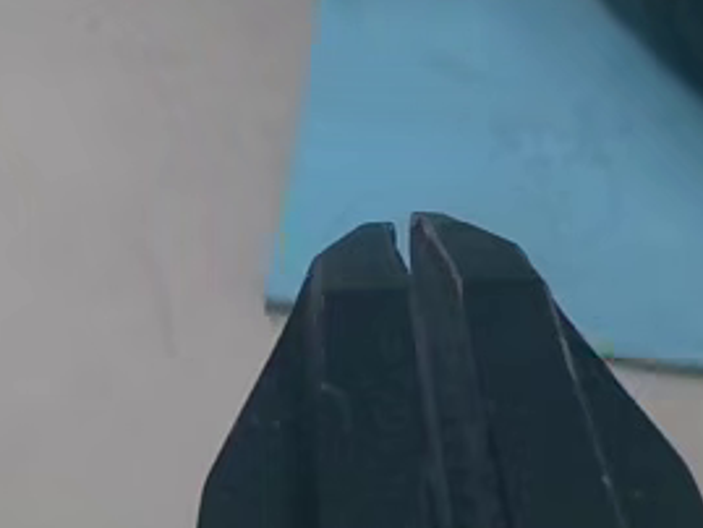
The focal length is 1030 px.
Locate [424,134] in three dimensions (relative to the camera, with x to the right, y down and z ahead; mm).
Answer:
(11, -20, 156)

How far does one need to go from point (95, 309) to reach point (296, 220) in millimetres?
32

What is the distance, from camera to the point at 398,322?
75mm

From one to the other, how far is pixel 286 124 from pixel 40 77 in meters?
0.037

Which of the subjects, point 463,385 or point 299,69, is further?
point 299,69

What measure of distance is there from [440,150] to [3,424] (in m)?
0.073

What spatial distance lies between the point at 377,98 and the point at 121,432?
66 mm

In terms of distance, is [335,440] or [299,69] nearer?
[335,440]

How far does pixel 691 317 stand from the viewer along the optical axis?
0.468ft

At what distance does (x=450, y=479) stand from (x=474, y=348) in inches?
0.45

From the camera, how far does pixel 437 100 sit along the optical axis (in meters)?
0.160

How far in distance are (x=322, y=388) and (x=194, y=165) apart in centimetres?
7.9

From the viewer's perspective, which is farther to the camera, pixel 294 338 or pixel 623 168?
pixel 623 168

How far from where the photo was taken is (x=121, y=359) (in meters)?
0.128

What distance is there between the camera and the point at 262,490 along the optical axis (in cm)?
6.6

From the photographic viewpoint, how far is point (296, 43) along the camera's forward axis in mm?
156

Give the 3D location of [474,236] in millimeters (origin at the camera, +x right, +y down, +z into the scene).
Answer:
(10, -2, 87)

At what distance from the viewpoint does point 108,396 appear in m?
0.125

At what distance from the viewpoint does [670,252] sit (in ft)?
0.487

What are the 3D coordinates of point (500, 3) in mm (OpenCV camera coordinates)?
(25, -44, 172)

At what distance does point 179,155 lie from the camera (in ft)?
0.472
